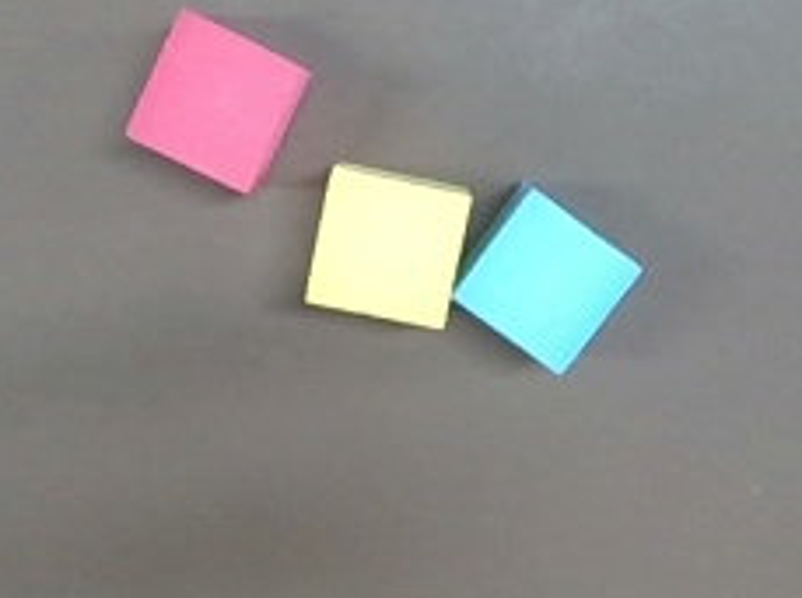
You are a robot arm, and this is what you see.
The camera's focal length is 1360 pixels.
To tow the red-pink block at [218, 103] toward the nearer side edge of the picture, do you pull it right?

no

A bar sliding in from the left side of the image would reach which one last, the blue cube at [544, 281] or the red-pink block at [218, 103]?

the blue cube

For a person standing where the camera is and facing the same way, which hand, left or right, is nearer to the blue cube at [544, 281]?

right

